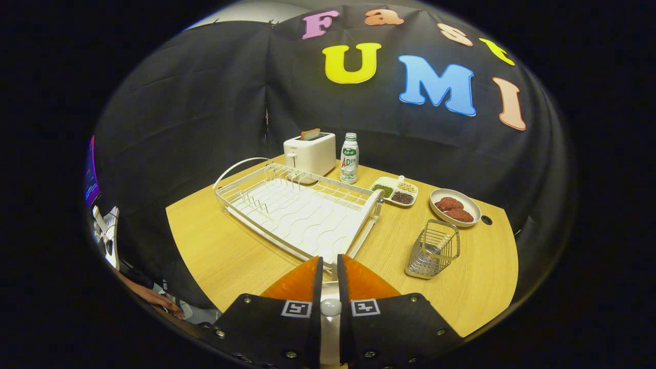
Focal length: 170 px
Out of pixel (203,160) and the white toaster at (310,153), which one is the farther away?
pixel (203,160)

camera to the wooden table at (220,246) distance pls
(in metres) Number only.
0.316

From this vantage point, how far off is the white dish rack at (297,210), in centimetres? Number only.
44.3

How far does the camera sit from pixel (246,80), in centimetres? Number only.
69.2

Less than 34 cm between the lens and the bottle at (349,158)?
No

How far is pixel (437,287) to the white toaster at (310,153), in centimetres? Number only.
54.4

